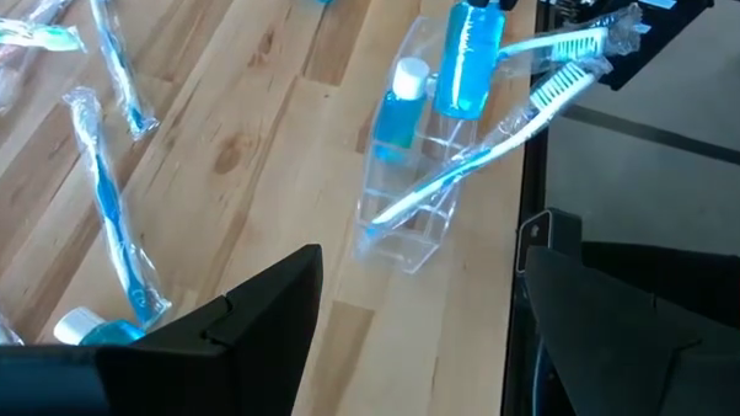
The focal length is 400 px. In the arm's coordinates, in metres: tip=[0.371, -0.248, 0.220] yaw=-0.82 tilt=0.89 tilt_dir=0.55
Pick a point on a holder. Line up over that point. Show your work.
Holder: pixel (419, 239)
Where the gripper would land: (332, 362)
Gap right in the image ≈ 0.065 m
Gap up in the image ≈ 0.095 m
Image right, in the arm's axes = (cos(yaw), sin(yaw)) = (cos(-0.82), sin(-0.82)) = (0.682, -0.731)
Image up, in the arm's axes = (-sin(yaw), cos(yaw)) = (0.731, 0.682)
Move = gap right * image right + gap up * image up = 0.065 * (0.682, -0.731) + 0.095 * (0.731, 0.682) = (0.114, 0.017) m
Goal = tip + move = (0.371, -0.248) + (0.114, 0.017) = (0.485, -0.231) m
Distance to move = sqrt(0.114^2 + 0.017^2) = 0.115 m
Lined up to begin with (within 0.02 m)? 0.115 >= 0.02, so no
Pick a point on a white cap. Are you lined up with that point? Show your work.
White cap: pixel (409, 79)
Where the gripper would land: (332, 362)
Gap right in the image ≈ 0.025 m
Gap up in the image ≈ 0.153 m
Image right, in the arm's axes = (cos(yaw), sin(yaw)) = (cos(-0.82), sin(-0.82)) = (0.682, -0.731)
Image up, in the arm's axes = (-sin(yaw), cos(yaw)) = (0.731, 0.682)
Move = gap right * image right + gap up * image up = 0.025 * (0.682, -0.731) + 0.153 * (0.731, 0.682) = (0.129, 0.086) m
Goal = tip + move = (0.371, -0.248) + (0.129, 0.086) = (0.500, -0.162) m
Distance to move = sqrt(0.129^2 + 0.086^2) = 0.155 m
Lined up (within 0.02 m)? 0.155 >= 0.02, so no
